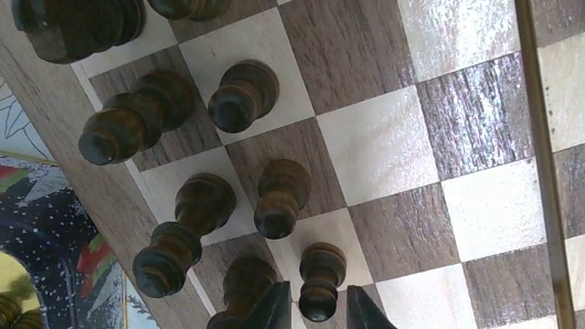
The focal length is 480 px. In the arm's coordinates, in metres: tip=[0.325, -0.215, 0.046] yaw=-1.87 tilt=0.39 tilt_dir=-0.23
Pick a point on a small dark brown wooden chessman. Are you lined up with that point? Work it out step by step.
Small dark brown wooden chessman: at (76, 12)
Spot straight below the gripper: (321, 293)
Error right in the picture ≈ -0.051 m
Error up in the picture ≈ 0.081 m
Picture right, in the arm's axes = (cos(yaw), sin(yaw)) = (cos(-1.87), sin(-1.87)) = (-0.295, -0.956)
Picture up, in the arm's axes = (-sin(yaw), cos(yaw)) = (0.956, -0.295)
Move = error right * picture right + error up * picture up = -0.051 * (-0.295, -0.956) + 0.081 * (0.956, -0.295) = (0.092, 0.025) m
New position = tip + move = (0.325, -0.215) + (0.092, 0.025) = (0.417, -0.190) m
Length of the move = sqrt(0.092^2 + 0.025^2) = 0.095 m
Lined up (within 0.02 m)? 0.095 >= 0.02, so no
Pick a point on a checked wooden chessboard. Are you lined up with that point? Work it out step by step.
Checked wooden chessboard: at (385, 41)
Spot straight below the gripper: (321, 293)
Error right in the picture ≈ 0.017 m
Error up in the picture ≈ 0.073 m
Picture right, in the arm's axes = (cos(yaw), sin(yaw)) = (cos(-1.87), sin(-1.87)) = (-0.295, -0.956)
Picture up, in the arm's axes = (-sin(yaw), cos(yaw)) = (0.956, -0.295)
Move = error right * picture right + error up * picture up = 0.017 * (-0.295, -0.956) + 0.073 * (0.956, -0.295) = (0.065, -0.038) m
New position = tip + move = (0.325, -0.215) + (0.065, -0.038) = (0.390, -0.253) m
Length of the move = sqrt(0.065^2 + (-0.038)^2) = 0.075 m
Lined up (within 0.02 m)? 0.075 >= 0.02, so no
